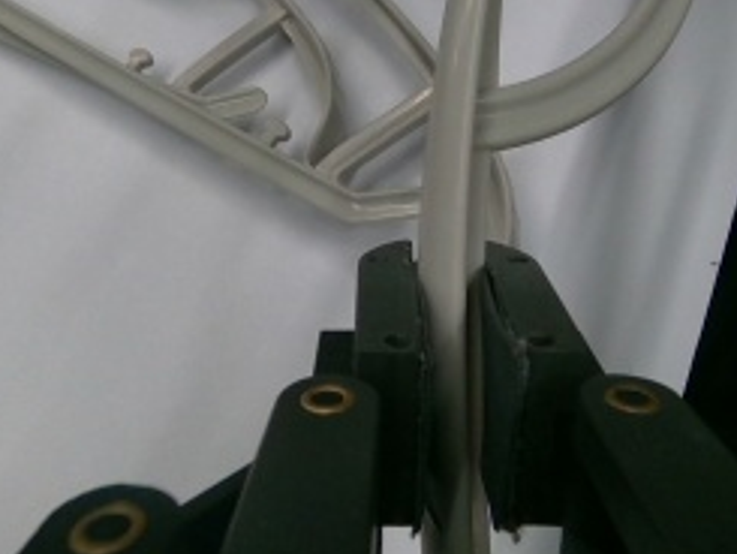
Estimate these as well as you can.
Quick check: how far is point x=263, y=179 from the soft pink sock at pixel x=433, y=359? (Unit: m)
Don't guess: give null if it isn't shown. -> null
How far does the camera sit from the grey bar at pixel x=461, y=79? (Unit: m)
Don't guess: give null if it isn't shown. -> It's roughly 0.104 metres from the lens.
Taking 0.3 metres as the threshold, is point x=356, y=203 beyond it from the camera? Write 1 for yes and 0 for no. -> 0
